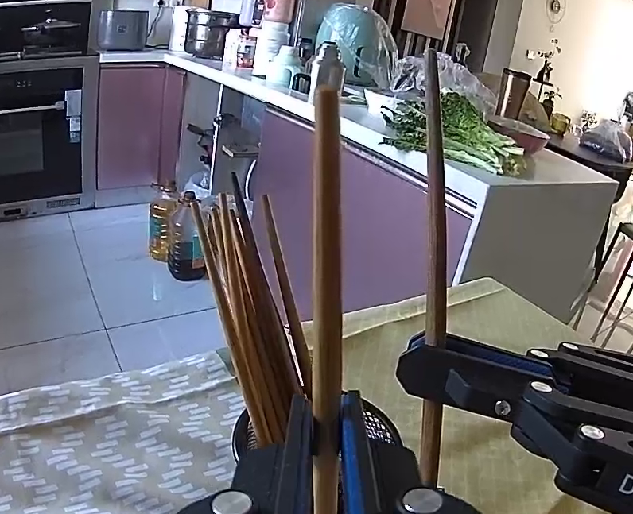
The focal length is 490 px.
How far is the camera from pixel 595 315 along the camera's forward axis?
2717 mm

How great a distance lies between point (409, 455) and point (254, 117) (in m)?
1.621

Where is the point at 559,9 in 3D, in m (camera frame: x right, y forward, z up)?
(2.463, 4.110, 2.577)

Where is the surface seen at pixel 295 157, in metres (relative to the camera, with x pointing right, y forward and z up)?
(-0.058, 1.327, 0.273)

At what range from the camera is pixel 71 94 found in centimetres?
198.6

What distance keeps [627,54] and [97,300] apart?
6.602 meters

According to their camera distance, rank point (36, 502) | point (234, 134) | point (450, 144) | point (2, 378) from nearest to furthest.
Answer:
1. point (36, 502)
2. point (450, 144)
3. point (2, 378)
4. point (234, 134)

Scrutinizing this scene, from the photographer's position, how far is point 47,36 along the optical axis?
1906 mm

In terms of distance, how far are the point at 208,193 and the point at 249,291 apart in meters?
1.715

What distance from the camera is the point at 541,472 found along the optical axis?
0.348 meters

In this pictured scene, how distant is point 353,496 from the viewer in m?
0.081

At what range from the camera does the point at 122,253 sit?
6.576 ft

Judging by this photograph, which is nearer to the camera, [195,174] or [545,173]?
[545,173]

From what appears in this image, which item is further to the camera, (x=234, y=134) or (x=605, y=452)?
(x=234, y=134)

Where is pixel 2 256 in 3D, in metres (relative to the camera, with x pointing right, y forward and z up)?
(-1.357, 1.810, 0.020)

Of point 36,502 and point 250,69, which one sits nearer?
point 36,502

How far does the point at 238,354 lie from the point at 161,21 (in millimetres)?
2750

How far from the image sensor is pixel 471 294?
600 millimetres

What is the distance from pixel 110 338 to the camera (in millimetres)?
1510

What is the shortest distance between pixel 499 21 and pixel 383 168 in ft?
12.804

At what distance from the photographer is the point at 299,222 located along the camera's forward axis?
136.4 cm

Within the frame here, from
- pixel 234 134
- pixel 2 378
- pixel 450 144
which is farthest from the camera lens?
pixel 234 134

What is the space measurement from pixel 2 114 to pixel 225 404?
7.020 feet
